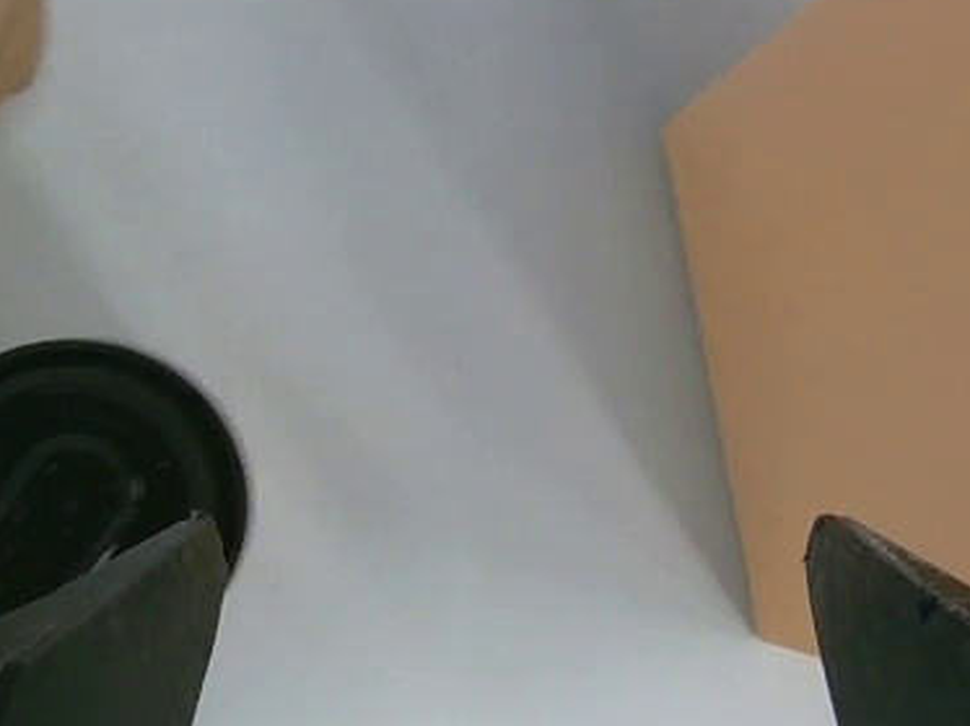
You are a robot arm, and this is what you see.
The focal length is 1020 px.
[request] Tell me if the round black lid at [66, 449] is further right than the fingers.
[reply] No.
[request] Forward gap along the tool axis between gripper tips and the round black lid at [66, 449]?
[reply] About 76 mm along the axis.
